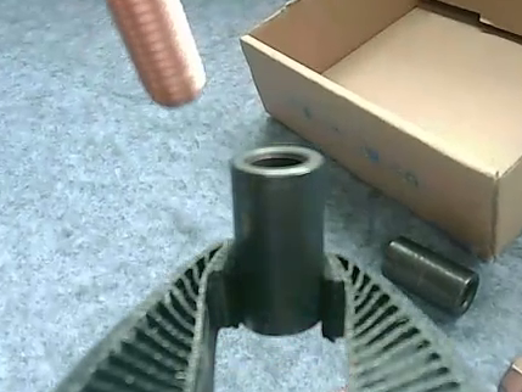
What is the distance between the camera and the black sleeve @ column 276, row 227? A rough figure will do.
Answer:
Around 11 cm
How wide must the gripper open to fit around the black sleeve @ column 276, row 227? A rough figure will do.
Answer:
Around 2 cm
